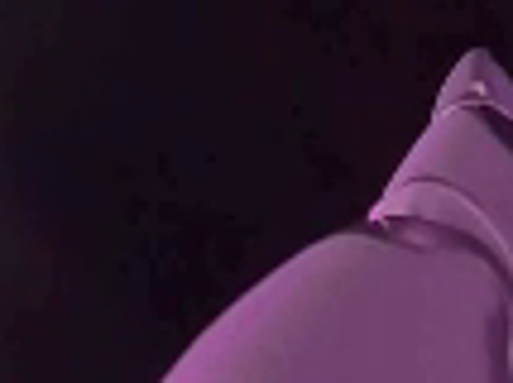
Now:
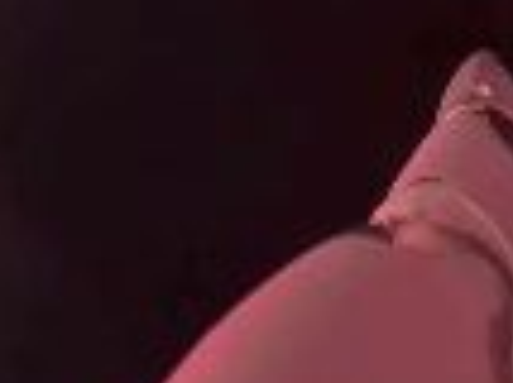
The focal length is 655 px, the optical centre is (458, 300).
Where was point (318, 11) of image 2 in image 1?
[320, 17]
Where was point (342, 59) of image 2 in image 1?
[343, 64]
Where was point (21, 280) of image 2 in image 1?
[23, 282]
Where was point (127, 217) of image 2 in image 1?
[128, 220]
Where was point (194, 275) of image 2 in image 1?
[195, 278]
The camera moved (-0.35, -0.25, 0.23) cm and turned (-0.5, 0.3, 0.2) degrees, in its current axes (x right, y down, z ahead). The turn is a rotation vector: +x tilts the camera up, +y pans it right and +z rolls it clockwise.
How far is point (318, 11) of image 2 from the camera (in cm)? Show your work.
In image 1: (320, 17)
Lens distortion: too large to triangulate
Estimated depth ≈ 70.4 cm
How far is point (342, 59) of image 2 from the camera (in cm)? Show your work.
In image 1: (343, 64)
Lens distortion: too large to triangulate
Estimated depth ≈ 69.0 cm
